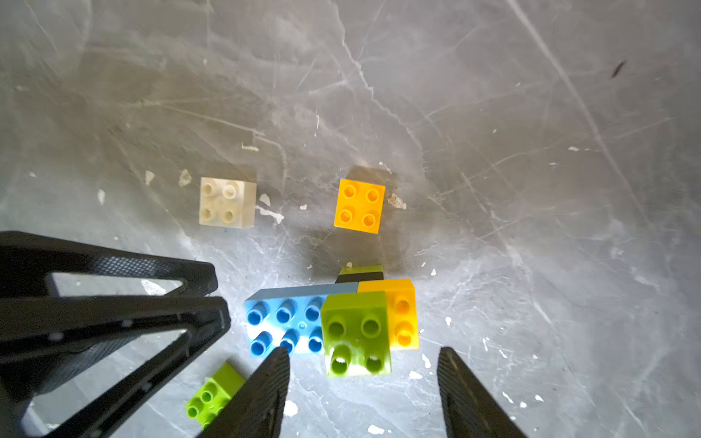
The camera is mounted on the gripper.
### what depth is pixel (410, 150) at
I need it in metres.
Pixel (410, 150) sits about 0.185m away.

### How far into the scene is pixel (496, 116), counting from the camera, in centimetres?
The depth is 18.1cm.

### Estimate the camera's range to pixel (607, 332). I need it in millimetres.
The depth is 185mm.

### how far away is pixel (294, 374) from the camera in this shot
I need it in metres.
Its depth is about 0.199m.

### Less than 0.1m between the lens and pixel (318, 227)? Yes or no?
No.

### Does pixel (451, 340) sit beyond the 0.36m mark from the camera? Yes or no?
No.

